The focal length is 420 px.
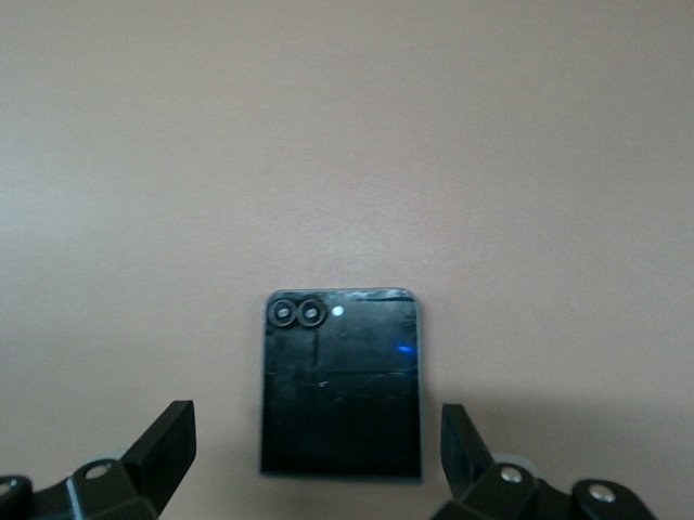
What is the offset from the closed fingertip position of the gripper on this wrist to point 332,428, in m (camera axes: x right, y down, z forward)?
(0.003, 0.015, 0.025)

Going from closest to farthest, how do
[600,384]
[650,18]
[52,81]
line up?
[600,384], [650,18], [52,81]

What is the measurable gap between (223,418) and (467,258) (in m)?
0.145

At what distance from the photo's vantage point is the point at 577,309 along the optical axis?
0.194m

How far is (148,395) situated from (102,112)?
0.168 meters

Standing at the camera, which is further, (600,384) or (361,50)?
(361,50)

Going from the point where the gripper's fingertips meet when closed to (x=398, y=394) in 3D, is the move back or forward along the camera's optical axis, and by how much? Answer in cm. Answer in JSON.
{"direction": "forward", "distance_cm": 2.3}

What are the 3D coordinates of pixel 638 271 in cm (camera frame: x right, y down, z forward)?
(13.4, 0.4, 19.3)

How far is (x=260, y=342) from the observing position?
0.212 m

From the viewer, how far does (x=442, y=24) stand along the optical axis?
22.7 centimetres

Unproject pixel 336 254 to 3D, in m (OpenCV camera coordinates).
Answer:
(-0.007, -0.004, 0.214)

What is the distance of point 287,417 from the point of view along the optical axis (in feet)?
0.631

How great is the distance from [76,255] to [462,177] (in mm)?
216

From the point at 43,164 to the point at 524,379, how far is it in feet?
0.956

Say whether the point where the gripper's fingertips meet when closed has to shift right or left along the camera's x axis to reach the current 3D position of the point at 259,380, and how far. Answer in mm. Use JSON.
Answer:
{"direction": "left", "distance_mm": 34}

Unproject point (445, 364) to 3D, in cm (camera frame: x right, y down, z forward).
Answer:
(4.5, 4.9, 19.8)

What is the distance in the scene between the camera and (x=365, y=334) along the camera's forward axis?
0.193 metres

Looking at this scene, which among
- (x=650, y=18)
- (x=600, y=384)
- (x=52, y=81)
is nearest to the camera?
(x=600, y=384)

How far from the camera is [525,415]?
190 mm

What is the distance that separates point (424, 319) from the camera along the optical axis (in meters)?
0.203

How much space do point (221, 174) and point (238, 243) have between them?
4.0 cm

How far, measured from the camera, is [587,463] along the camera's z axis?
183mm

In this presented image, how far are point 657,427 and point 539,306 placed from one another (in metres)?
0.070

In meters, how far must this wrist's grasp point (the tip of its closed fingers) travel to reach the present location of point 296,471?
0.045

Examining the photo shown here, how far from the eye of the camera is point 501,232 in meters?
0.205

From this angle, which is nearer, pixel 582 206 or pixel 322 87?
pixel 582 206

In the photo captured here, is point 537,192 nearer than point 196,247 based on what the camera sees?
Yes
